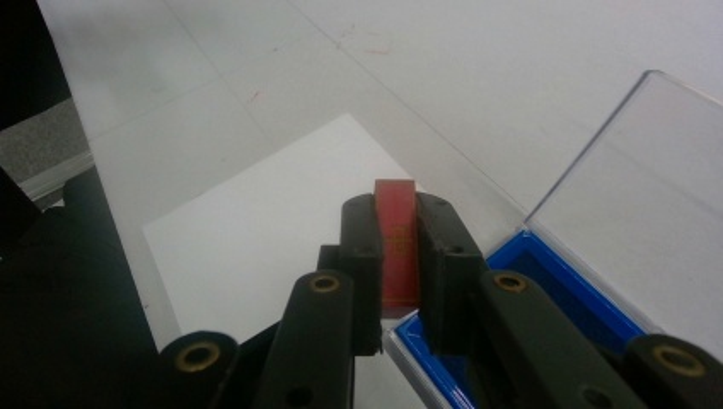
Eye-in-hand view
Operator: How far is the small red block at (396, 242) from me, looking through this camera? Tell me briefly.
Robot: From the viewpoint of this photo, the small red block at (396, 242) is 3.7 in away.
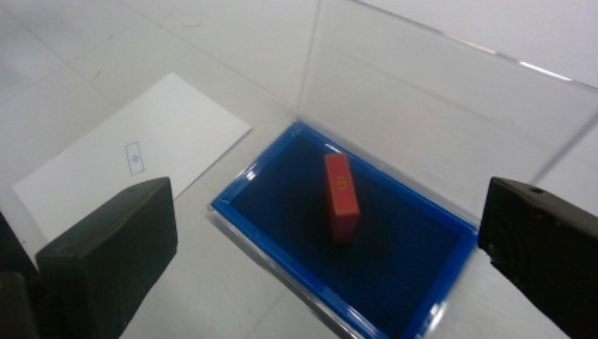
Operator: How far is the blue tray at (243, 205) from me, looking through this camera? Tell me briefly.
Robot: From the viewpoint of this photo, the blue tray at (243, 205) is 7.3 in away.
